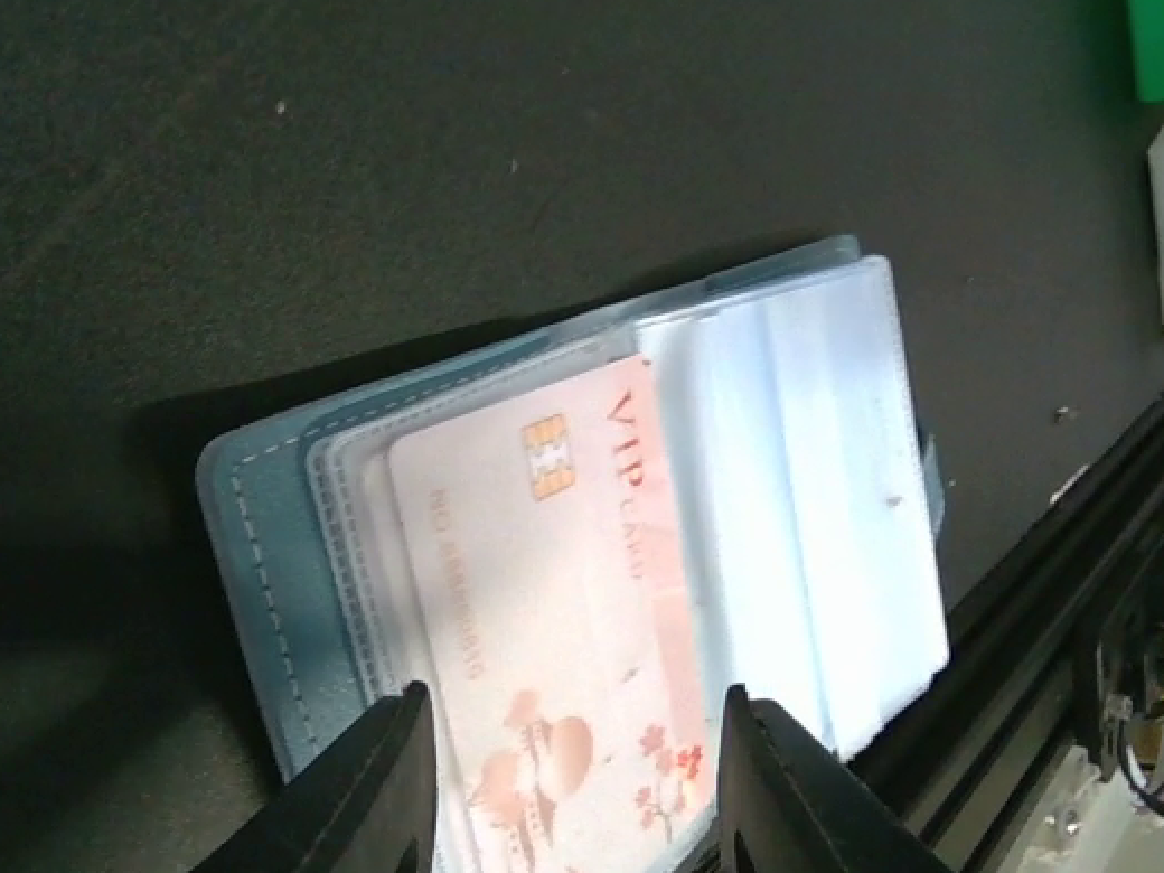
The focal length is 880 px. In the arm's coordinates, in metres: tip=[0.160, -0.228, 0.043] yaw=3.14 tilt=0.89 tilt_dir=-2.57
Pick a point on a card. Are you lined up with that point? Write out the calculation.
Card: pixel (533, 498)
Going straight down, the gripper lands at: (436, 691)
Gap right in the image ≈ 0.016 m
Gap up in the image ≈ 0.024 m
Image right, in the arm's axes = (cos(yaw), sin(yaw)) = (cos(3.14), sin(3.14)) = (-1.000, 0.002)
Image up, in the arm's axes = (-sin(yaw), cos(yaw)) = (-0.002, -1.000)
Move = gap right × image right + gap up × image up = 0.016 × (-1.000, 0.002) + 0.024 × (-0.002, -1.000) = (-0.016, -0.024) m
Target = tip + move = (0.160, -0.228) + (-0.016, -0.024) = (0.144, -0.252) m
Distance to move = √((-0.016)² + (-0.024)²) = 0.029 m
Lined up (within 0.02 m)? 0.029 ≥ 0.02, so no
